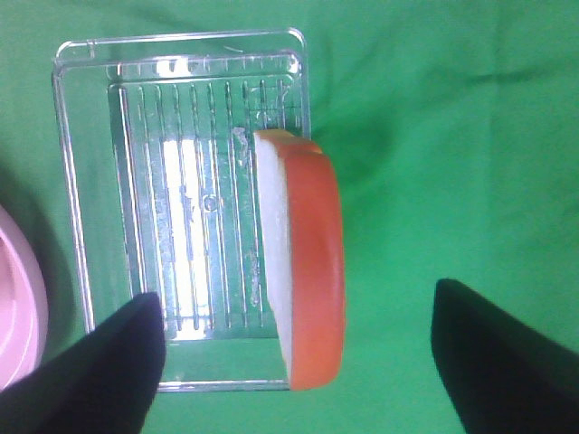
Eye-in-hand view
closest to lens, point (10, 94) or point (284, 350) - Point (284, 350).
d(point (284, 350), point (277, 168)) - 7 centimeters.
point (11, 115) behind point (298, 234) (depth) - 12 centimeters.
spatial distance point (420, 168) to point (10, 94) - 26 centimeters.
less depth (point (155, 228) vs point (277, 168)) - Point (277, 168).
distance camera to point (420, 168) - 29 centimeters.
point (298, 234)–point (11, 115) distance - 23 centimeters.
